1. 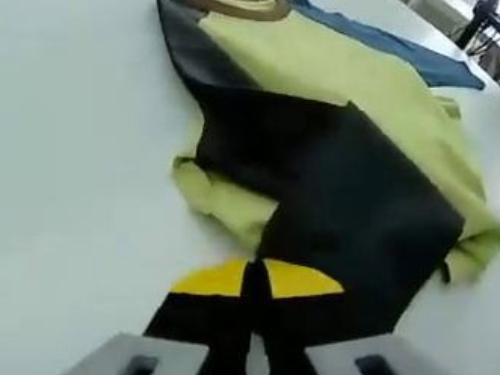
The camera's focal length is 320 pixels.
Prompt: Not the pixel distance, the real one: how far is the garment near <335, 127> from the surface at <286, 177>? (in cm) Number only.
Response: 4.6

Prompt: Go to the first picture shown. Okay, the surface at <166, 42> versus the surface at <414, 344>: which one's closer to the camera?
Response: surface at <414, 344>

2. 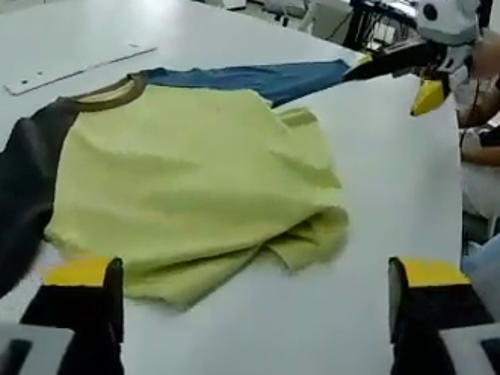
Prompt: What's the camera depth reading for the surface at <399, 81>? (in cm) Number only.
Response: 64.0

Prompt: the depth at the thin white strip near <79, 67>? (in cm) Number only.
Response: 43.2

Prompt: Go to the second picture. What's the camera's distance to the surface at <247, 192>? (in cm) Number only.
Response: 25.8

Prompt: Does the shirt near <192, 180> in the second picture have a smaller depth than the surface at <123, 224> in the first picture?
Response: no

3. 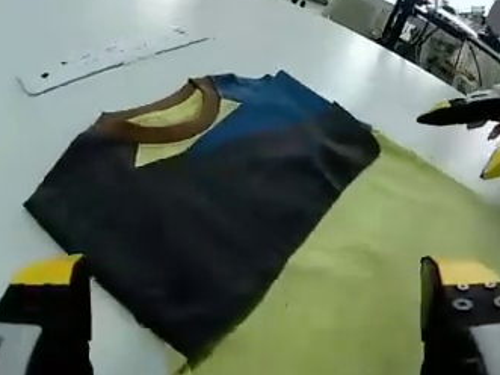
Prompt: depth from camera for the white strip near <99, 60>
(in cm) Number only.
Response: 33.4

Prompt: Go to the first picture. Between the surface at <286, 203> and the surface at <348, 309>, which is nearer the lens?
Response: surface at <348, 309>

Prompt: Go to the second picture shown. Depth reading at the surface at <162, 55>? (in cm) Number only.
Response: 51.6

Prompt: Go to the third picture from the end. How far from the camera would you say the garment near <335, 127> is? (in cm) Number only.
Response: 17.9

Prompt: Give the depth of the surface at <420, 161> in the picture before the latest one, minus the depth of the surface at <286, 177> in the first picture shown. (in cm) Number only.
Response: 22.7

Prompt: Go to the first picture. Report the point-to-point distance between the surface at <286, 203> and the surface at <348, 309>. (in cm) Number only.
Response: 7.5

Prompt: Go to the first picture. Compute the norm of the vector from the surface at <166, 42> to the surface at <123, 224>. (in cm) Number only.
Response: 14.2

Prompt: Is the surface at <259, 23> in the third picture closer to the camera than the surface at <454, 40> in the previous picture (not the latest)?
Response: no

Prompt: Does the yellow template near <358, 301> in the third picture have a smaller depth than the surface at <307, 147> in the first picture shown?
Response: no

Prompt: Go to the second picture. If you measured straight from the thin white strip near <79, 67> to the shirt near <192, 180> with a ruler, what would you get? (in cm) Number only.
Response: 32.9

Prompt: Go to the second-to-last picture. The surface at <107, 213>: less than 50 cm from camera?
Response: yes

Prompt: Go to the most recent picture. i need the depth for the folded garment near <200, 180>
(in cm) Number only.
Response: 24.8

